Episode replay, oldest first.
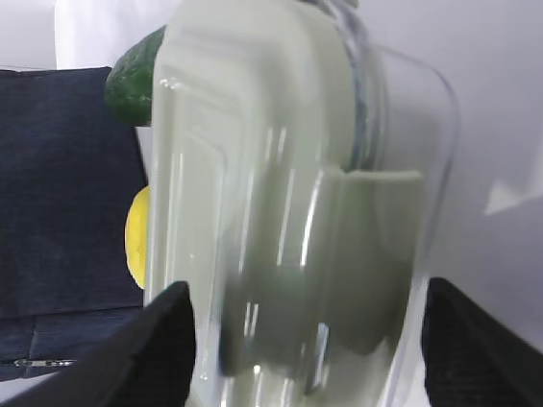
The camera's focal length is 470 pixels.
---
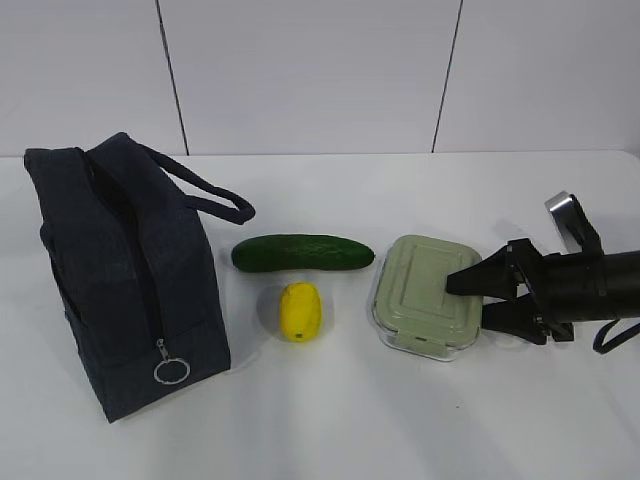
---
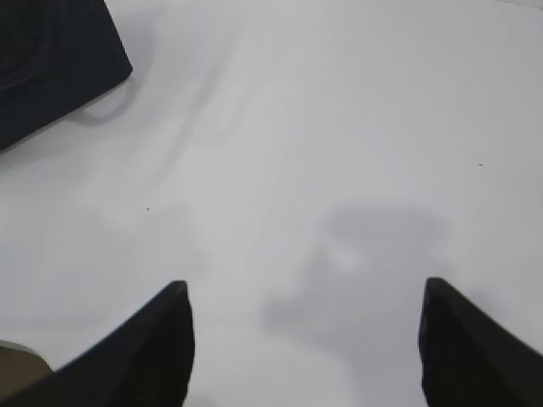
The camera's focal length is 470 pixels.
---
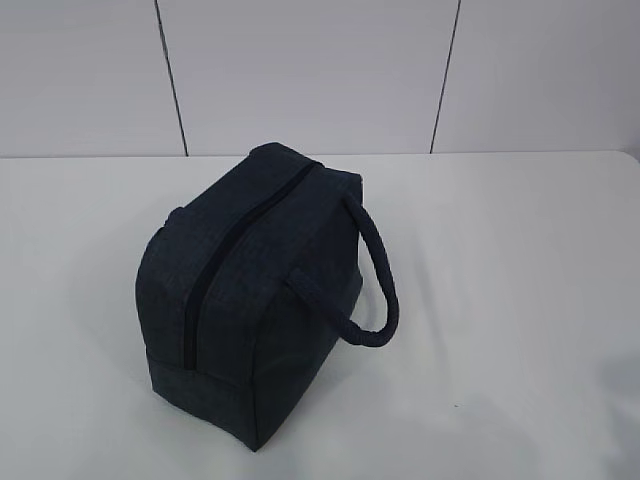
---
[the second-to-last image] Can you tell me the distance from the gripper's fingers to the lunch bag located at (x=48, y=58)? about 36.1 centimeters
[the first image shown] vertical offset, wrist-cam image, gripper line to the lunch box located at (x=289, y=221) up: 3.3 centimeters
